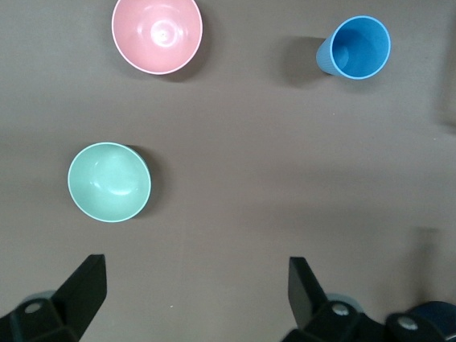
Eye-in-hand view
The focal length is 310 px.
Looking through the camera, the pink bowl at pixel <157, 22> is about 50.1 cm away.
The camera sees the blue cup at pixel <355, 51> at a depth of 49.3 cm.
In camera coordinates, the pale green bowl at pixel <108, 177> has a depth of 55.2 cm.
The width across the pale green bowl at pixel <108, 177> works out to 13.3 cm.
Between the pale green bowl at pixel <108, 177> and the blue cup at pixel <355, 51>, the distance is 46.6 cm.
